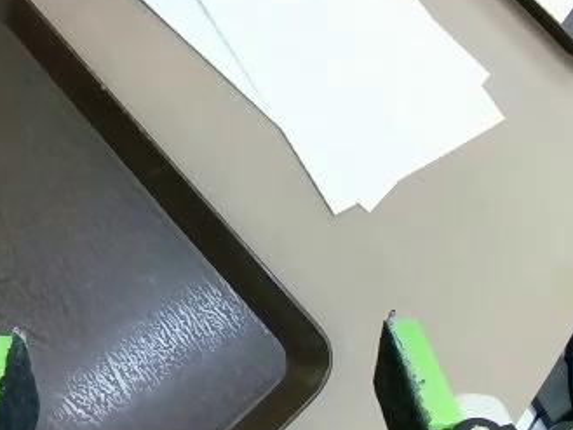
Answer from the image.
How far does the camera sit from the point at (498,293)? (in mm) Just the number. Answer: 503
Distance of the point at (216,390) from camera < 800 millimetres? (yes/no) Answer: yes
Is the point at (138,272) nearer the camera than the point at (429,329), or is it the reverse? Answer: point at (138,272)
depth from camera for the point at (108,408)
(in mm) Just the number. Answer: 374
